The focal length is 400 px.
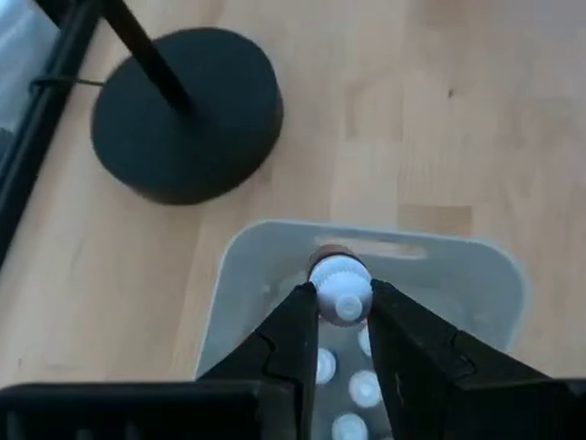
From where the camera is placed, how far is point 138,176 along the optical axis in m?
0.28

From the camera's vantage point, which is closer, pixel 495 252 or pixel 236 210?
pixel 495 252

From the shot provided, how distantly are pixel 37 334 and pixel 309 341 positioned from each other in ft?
0.93

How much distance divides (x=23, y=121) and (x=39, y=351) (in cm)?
19.0

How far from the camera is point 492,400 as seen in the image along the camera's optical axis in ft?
0.15

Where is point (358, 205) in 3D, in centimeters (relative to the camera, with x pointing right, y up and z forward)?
(4.5, 1.0, 27.1)

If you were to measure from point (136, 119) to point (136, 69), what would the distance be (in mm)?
49

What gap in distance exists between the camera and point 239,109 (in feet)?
0.94

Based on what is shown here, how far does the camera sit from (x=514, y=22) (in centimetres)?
30.0

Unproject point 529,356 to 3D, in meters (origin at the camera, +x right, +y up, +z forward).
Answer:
(0.135, -0.078, 0.219)

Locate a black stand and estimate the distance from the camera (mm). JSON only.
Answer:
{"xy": [186, 113], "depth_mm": 293}

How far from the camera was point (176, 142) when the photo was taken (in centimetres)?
28.5

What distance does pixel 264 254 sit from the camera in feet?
0.65

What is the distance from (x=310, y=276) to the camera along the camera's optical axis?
0.11m

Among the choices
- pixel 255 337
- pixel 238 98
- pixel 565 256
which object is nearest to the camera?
pixel 255 337

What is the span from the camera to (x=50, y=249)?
30.5cm

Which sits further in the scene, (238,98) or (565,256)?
(238,98)

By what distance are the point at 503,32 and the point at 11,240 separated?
417mm
